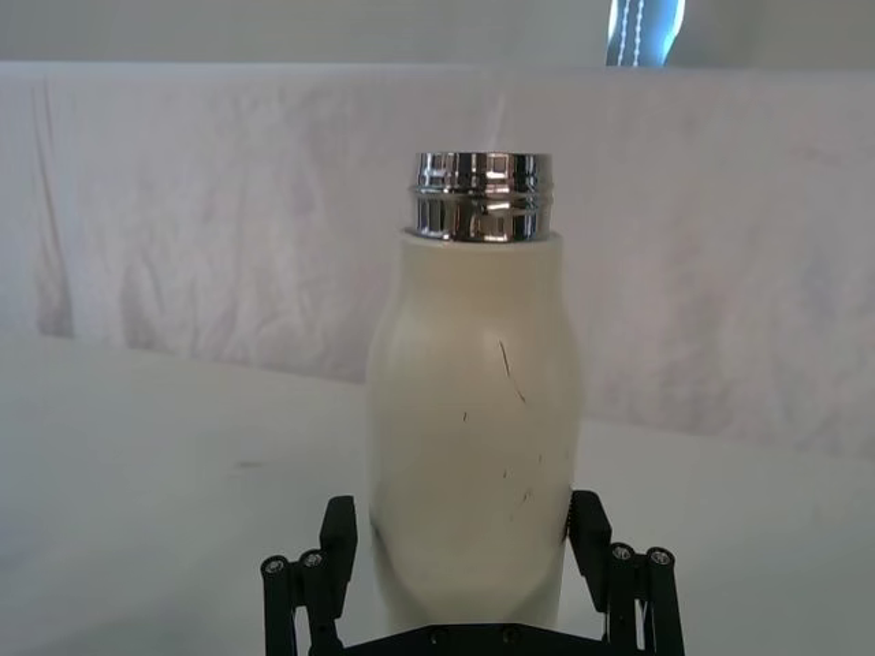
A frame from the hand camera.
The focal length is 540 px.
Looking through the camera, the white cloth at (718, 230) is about 487 mm away.
